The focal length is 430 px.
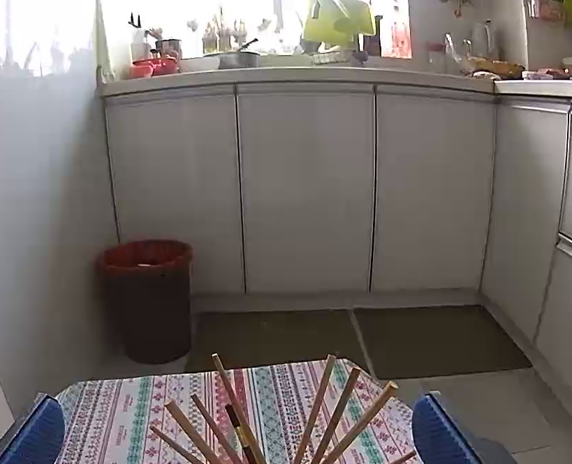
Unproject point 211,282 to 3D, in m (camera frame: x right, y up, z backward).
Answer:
(-0.238, -0.161, -1.370)

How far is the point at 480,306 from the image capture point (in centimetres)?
139.1

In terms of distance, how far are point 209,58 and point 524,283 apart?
4.093ft

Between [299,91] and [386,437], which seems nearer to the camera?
[386,437]

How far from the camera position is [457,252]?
1.358 metres

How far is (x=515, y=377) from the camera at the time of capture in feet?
3.407

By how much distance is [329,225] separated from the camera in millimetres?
1320

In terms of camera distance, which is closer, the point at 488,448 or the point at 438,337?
the point at 488,448

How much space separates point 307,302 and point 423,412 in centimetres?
131.1

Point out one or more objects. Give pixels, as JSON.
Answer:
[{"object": "red liner", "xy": [147, 255]}]

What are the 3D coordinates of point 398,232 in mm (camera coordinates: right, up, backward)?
(356, 5, -1333)

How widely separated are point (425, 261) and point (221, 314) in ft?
2.295

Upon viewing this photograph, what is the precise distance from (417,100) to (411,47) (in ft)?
2.041

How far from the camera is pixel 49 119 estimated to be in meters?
0.863

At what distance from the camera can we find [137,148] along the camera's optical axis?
122.9 centimetres

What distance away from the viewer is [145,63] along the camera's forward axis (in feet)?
4.167

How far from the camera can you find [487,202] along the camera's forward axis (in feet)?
4.278

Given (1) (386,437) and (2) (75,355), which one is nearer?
(1) (386,437)
